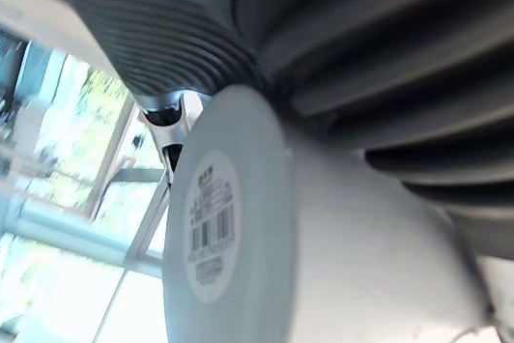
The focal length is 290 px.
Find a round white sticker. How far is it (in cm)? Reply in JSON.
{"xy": [213, 214], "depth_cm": 7.7}
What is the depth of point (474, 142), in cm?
5.4
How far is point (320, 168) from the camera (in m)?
0.061
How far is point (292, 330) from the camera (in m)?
0.052
